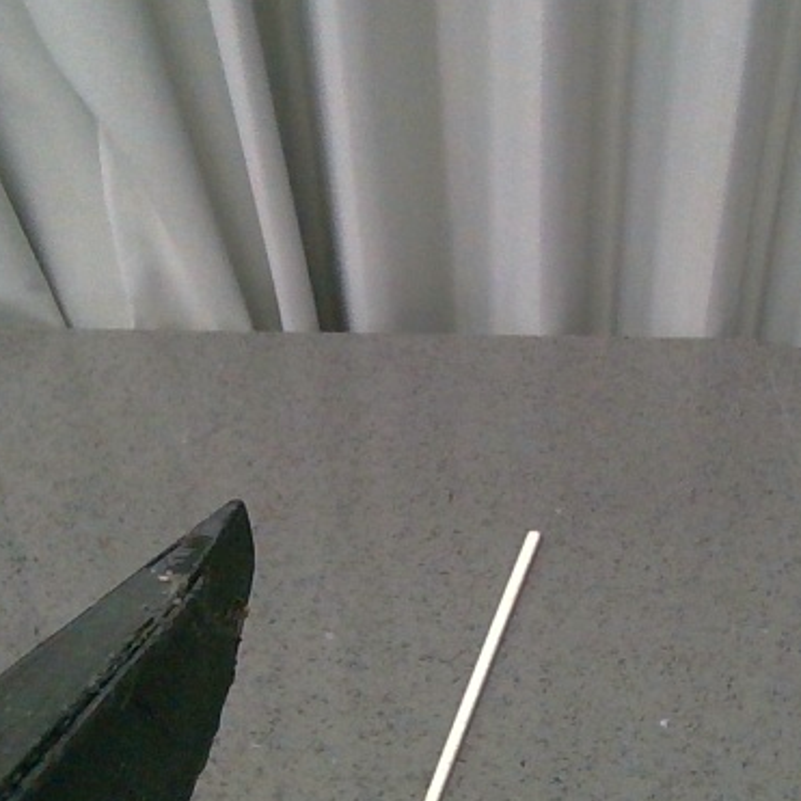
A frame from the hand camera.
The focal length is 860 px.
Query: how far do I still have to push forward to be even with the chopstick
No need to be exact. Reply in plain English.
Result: Moving straight along its axis, the tool tip reaches the level of the chopstick after 193 millimetres.
